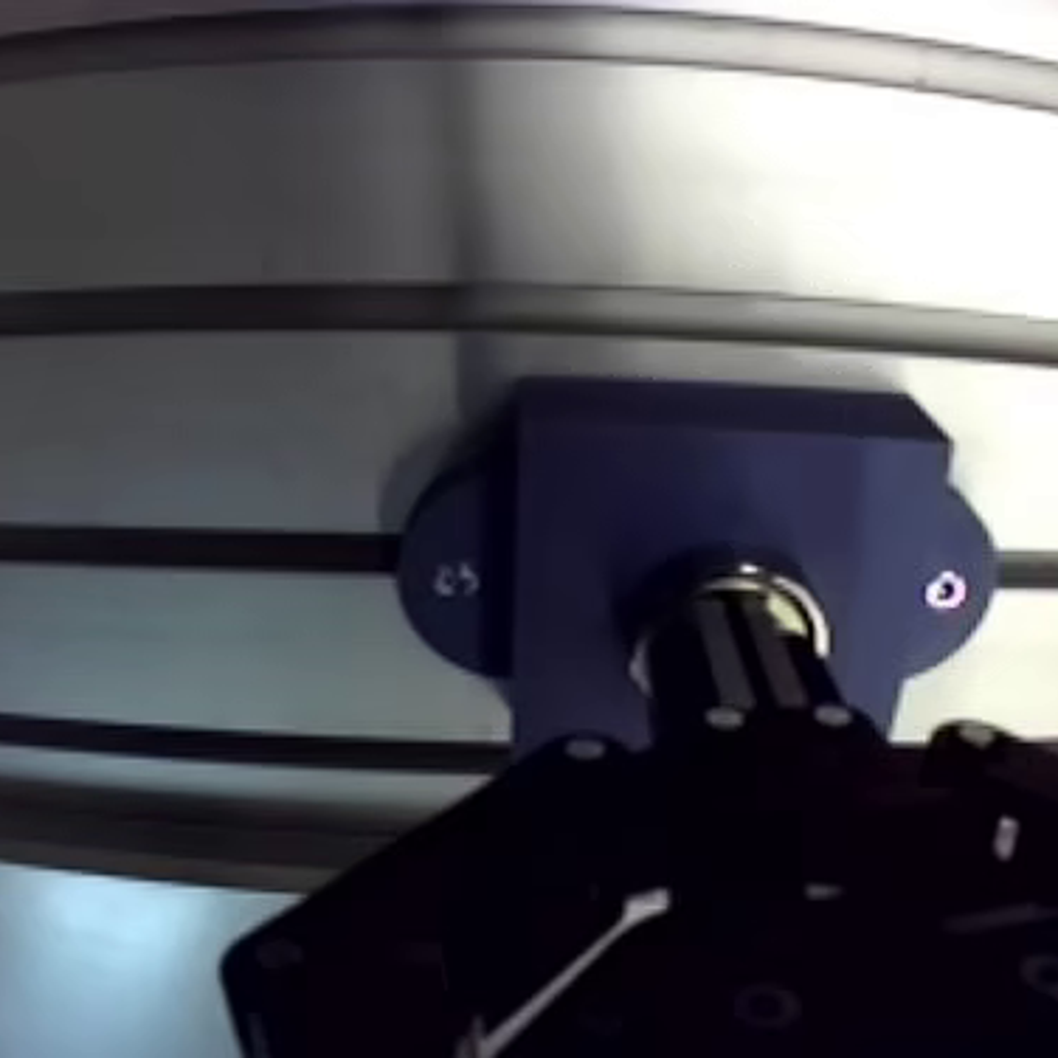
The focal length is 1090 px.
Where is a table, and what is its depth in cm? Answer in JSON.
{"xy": [54, 423], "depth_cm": 19.9}
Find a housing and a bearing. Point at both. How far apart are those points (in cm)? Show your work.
Housing: pixel (716, 465), depth ≈ 18.1 cm
Bearing: pixel (769, 583), depth ≈ 18.0 cm
Difference across the image ≈ 2.2 cm
Depth difference = 18.1 − 18.0 = 0.1 cm
Distance = √(difference across the image² + depth difference²) = √(2.2² + 0.1²) = 2.2 cm
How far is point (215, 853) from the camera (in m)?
0.241
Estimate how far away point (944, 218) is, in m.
0.181
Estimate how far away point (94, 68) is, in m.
0.170
